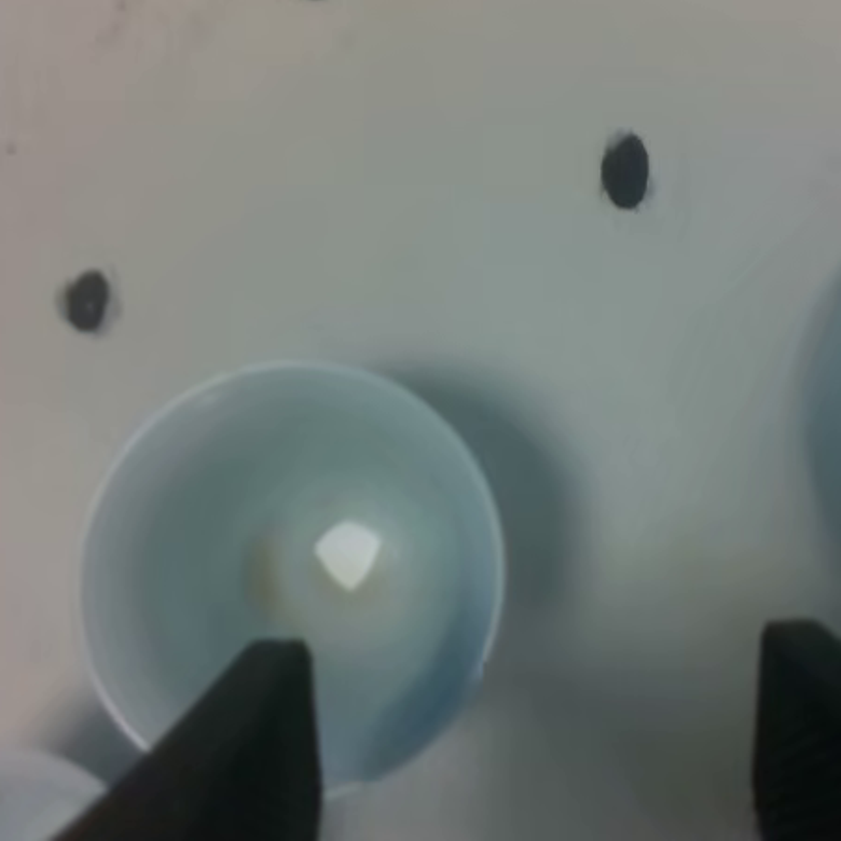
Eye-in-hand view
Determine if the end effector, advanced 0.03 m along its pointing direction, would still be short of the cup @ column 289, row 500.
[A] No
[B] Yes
B
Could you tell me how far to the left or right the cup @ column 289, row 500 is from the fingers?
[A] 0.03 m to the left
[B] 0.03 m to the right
A
